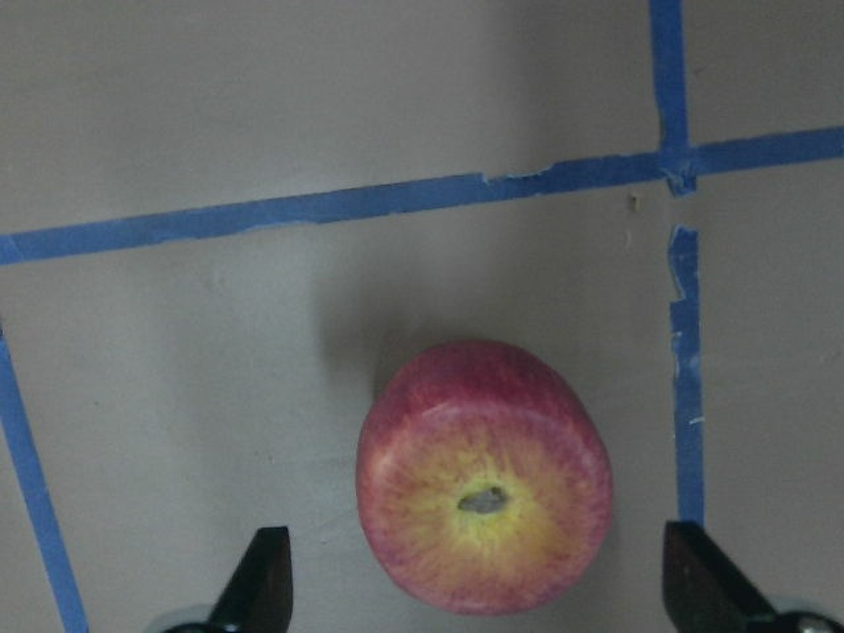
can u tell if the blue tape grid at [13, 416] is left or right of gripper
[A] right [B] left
[B] left
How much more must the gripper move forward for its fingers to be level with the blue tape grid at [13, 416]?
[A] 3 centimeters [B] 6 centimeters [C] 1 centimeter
[B] 6 centimeters
